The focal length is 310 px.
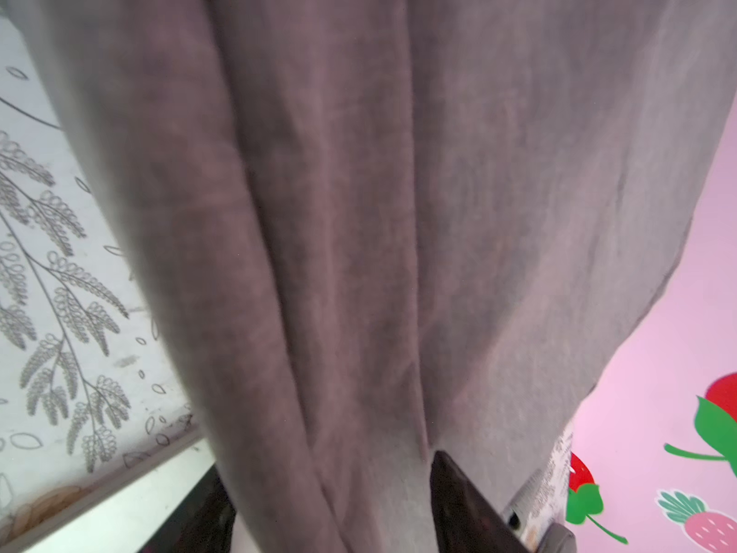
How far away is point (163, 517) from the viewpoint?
11.0 cm

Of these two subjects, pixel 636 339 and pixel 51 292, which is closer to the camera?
pixel 51 292

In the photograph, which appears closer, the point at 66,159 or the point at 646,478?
the point at 66,159

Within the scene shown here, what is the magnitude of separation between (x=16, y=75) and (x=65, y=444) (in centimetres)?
10.9

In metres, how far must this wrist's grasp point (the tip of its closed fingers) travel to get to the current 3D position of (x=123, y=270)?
0.095

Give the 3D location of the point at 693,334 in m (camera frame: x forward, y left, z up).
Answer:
(0.357, -0.337, -0.058)

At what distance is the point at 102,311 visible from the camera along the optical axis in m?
0.098

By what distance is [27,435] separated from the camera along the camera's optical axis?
89 millimetres

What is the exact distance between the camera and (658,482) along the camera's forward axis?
45.3 cm

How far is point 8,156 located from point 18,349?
0.178 ft

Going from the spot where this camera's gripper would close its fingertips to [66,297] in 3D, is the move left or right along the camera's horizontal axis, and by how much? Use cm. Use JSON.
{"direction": "left", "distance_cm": 8.9}

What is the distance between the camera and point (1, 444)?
3.35 inches

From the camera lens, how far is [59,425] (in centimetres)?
9.4

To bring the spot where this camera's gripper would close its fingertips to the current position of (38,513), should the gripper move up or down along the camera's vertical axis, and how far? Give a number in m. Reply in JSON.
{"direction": "down", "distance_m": 0.023}

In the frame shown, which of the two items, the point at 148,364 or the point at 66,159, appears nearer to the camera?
the point at 66,159

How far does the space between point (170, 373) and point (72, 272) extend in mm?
47

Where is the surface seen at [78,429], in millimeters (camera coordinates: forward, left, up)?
(98, 103, -51)

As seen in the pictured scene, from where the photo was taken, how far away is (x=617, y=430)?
0.456 m

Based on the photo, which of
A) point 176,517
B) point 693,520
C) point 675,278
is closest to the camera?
point 176,517

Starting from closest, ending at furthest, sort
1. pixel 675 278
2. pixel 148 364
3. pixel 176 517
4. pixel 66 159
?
pixel 176 517 → pixel 66 159 → pixel 148 364 → pixel 675 278

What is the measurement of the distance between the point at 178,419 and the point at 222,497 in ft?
0.177

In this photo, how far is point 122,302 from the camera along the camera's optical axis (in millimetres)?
101

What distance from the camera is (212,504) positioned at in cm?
7.4

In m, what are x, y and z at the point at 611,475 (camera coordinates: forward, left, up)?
(0.492, -0.360, -0.279)

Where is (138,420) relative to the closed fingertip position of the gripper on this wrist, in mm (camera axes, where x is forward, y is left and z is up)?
(16, 79, 1)

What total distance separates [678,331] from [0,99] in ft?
1.727

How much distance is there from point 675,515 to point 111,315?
0.684m
